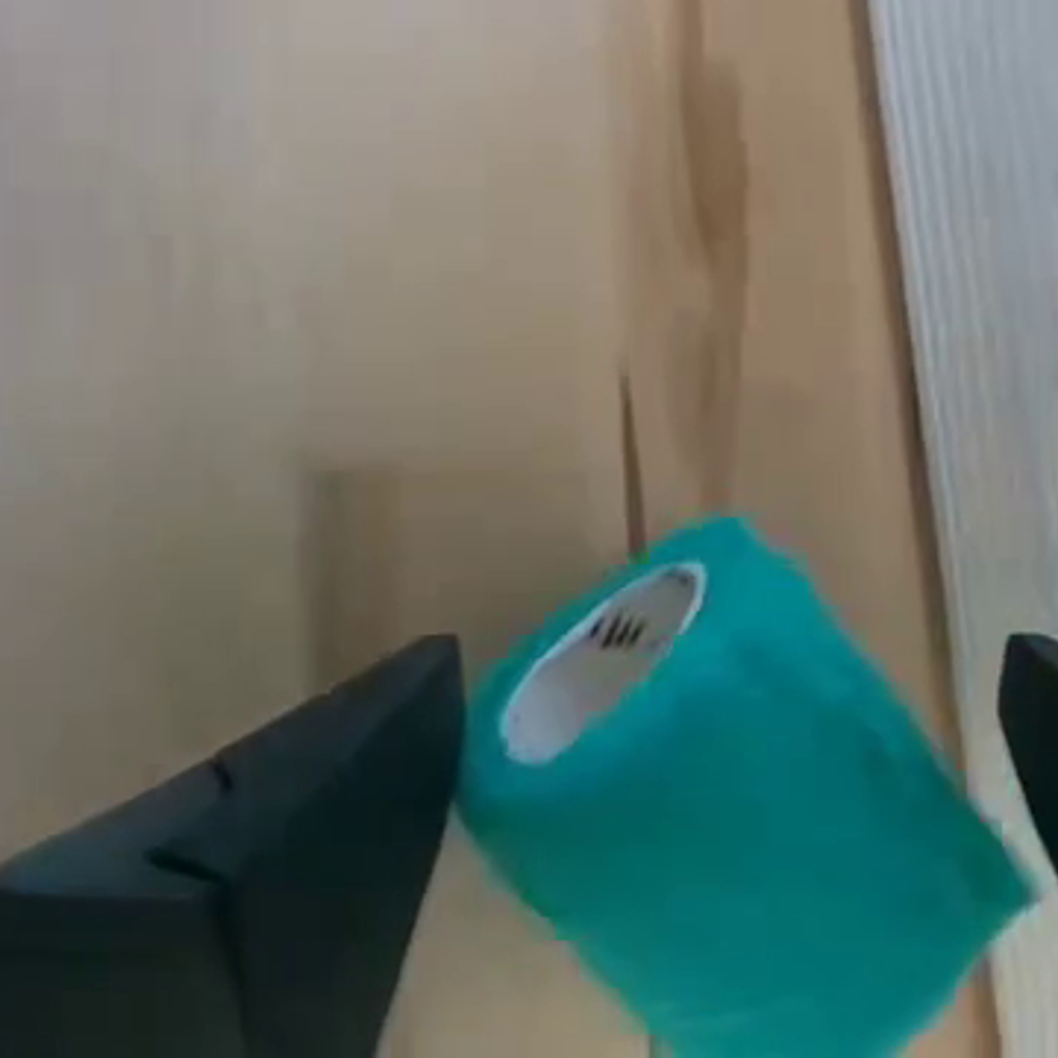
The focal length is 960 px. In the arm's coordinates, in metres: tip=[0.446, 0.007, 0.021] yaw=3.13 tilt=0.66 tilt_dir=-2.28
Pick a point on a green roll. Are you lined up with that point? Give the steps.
Green roll: pixel (733, 780)
Going straight down, the gripper lands at: (648, 681)
Offset right in the picture ~ -0.015 m, after correcting for the viewing angle (in raw pixels, the point is right of the landing spot)
Offset up in the picture ~ -0.007 m
Picture right, in the arm's axes = (cos(yaw), sin(yaw)) = (cos(3.13), sin(3.13)) = (-1.000, 0.012)
Picture up, in the arm's axes = (-sin(yaw), cos(yaw)) = (-0.012, -1.000)
Move = offset right * picture right + offset up * picture up = -0.015 * (-1.000, 0.012) + (-0.007) * (-0.012, -1.000) = (0.015, 0.007) m
Goal = tip + move = (0.446, 0.007) + (0.015, 0.007) = (0.461, 0.014) m
Length of the move = sqrt(0.015**2 + 0.007**2) = 0.017 m
Lined up (within 0.02 m)? 0.017 < 0.02, so yes
